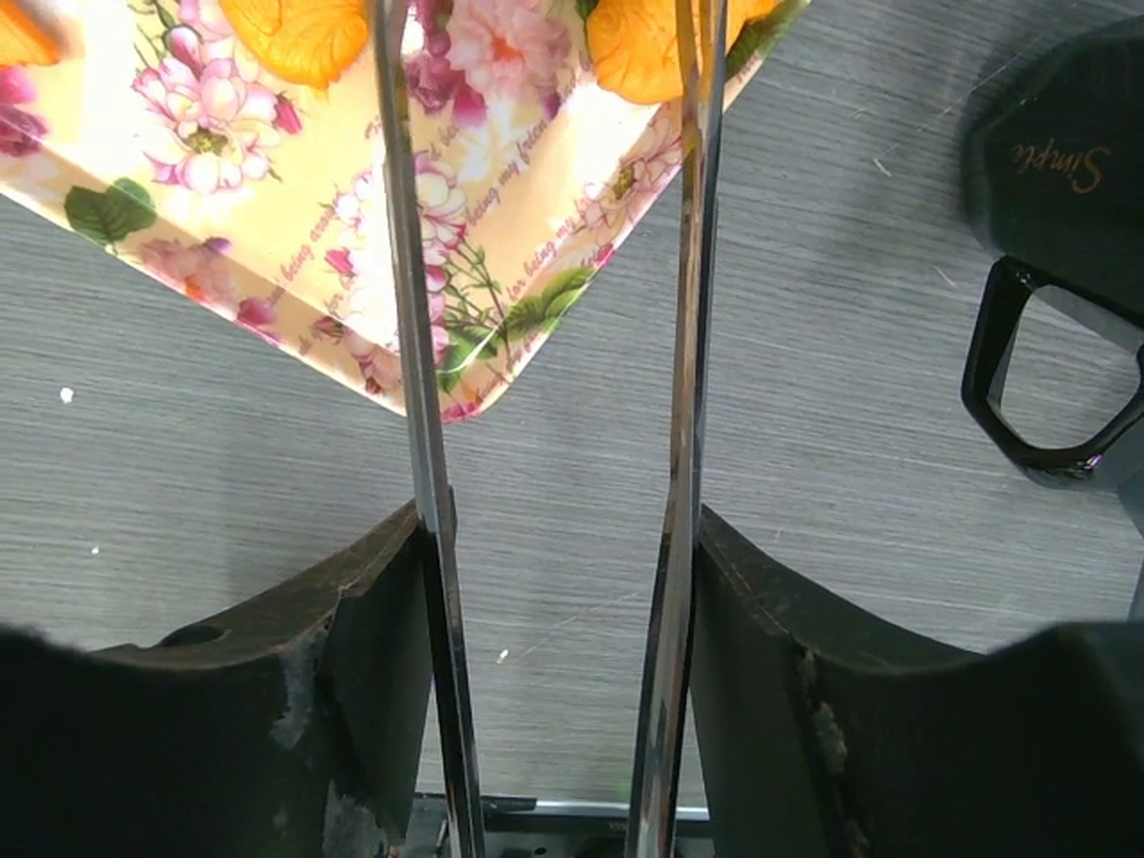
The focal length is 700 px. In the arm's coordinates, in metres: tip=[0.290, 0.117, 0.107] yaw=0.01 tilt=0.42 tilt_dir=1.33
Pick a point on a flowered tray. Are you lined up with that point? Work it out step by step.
Flowered tray: at (217, 174)
Spot straight below the gripper: (536, 357)
Error right in the picture ≈ -0.087 m
Error up in the picture ≈ 0.060 m
Picture right, in the arm's axes = (cos(yaw), sin(yaw)) = (cos(0.01), sin(0.01)) = (1.000, 0.010)
Picture up, in the arm's axes = (-sin(yaw), cos(yaw)) = (-0.010, 1.000)
Move = error right · picture right + error up · picture up = -0.087 · (1.000, 0.010) + 0.060 · (-0.010, 1.000) = (-0.088, 0.059) m
Goal = tip + move = (0.290, 0.117) + (-0.088, 0.059) = (0.202, 0.176) m
Distance to move = √((-0.088)² + 0.059²) = 0.106 m
Lined up (within 0.02 m)? 0.106 ≥ 0.02, so no
